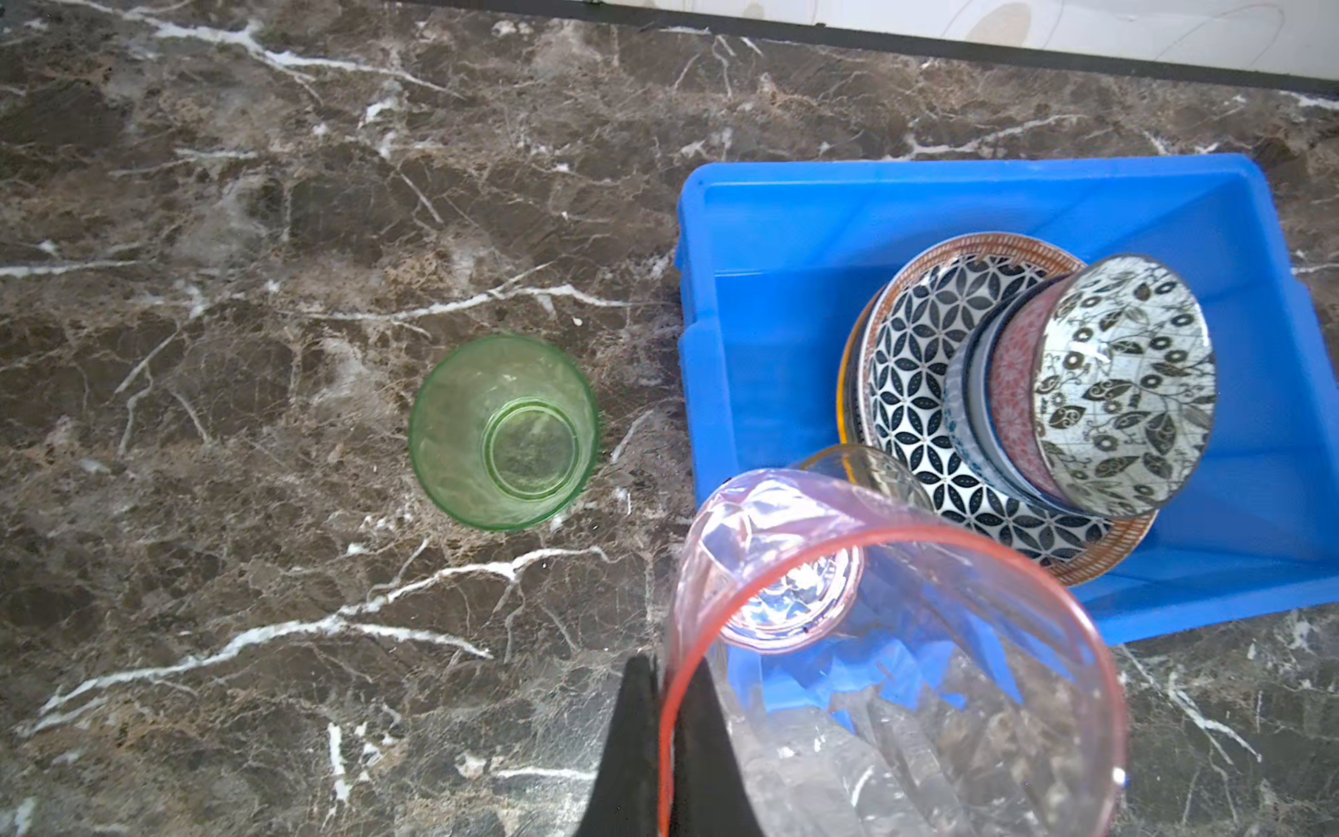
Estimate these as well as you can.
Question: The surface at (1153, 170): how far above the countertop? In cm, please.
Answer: 9.8 cm

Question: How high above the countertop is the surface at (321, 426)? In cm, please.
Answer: 0.0 cm

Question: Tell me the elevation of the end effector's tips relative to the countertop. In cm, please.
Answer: 20.7 cm

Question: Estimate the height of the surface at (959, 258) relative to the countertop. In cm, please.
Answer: 5.4 cm

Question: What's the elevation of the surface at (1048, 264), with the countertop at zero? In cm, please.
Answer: 6.0 cm

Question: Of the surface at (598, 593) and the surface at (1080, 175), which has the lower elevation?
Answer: the surface at (598, 593)

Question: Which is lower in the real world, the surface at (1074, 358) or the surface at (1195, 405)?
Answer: the surface at (1074, 358)

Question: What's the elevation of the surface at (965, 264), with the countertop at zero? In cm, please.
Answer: 5.2 cm

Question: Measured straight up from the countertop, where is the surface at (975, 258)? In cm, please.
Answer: 5.3 cm

